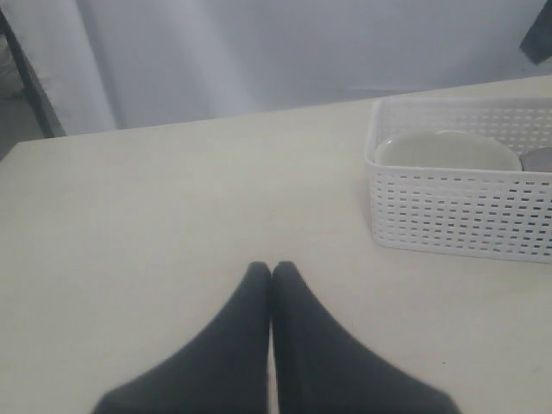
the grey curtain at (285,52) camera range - 93.3 cm
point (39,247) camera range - 45.4 cm
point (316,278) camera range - 37.6 cm
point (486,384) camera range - 28.1 cm
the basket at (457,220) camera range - 36.8 cm
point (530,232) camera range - 35.2 cm
